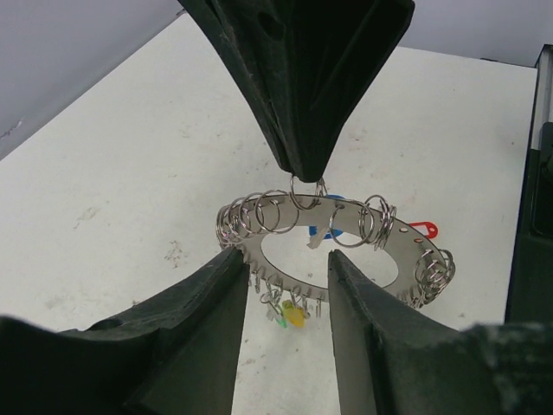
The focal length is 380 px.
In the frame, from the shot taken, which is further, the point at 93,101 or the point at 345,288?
the point at 93,101

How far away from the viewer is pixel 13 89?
24.40 inches

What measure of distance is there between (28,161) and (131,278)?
0.296m

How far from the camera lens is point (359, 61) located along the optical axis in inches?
5.48

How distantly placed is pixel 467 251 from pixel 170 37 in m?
0.685

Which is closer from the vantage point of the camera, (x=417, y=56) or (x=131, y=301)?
(x=131, y=301)

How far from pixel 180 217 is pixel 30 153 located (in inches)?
11.57

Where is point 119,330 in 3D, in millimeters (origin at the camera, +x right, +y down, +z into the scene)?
(-28, 22, 67)

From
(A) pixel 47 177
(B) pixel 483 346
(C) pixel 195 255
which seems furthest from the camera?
(A) pixel 47 177

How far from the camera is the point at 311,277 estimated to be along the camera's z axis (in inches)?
15.79

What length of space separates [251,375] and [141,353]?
323mm

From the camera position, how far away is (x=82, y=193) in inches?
20.58

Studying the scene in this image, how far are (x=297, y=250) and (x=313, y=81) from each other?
308 mm

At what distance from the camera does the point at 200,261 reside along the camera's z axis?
43.2 centimetres

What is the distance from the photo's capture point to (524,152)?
1.569 ft

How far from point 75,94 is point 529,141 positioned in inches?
29.23

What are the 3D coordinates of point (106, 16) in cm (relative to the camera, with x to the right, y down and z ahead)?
(-31.8, -35.6, 71.9)

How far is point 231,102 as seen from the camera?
613mm

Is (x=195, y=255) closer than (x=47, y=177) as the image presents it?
Yes

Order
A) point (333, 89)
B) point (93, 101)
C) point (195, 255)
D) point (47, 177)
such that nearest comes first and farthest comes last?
point (333, 89), point (195, 255), point (47, 177), point (93, 101)

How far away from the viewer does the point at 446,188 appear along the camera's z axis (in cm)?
45.6

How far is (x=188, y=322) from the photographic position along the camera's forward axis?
77 mm

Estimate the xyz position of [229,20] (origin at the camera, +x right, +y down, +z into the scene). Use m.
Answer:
(-0.014, -0.056, 0.113)
